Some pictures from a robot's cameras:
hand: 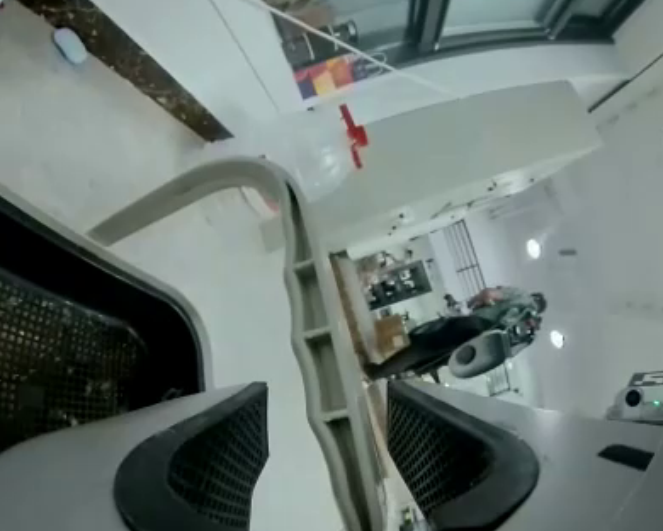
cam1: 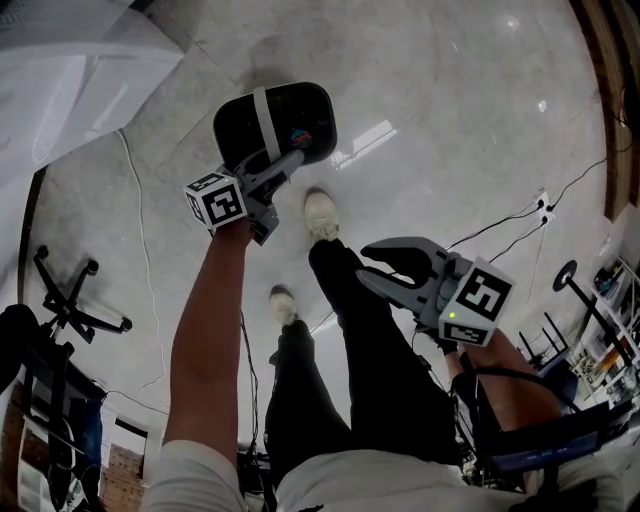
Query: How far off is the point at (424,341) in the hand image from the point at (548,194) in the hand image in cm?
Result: 418.6 cm
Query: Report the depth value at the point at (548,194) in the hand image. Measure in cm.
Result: 388.1 cm
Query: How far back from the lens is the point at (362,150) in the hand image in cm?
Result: 107.0 cm
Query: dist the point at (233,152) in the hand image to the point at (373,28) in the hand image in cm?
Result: 106.1 cm
